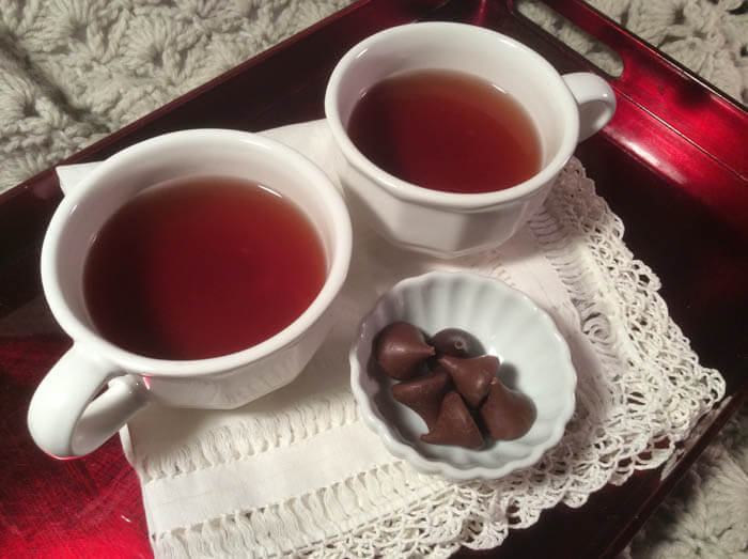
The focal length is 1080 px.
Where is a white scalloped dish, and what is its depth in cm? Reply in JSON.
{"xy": [498, 338], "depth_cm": 39.6}
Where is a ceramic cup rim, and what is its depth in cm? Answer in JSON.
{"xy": [218, 361], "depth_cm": 32.4}
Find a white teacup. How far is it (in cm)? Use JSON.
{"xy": [172, 379], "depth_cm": 32.7}
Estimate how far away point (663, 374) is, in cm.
38.8
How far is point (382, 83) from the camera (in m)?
0.424
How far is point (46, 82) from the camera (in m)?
0.471
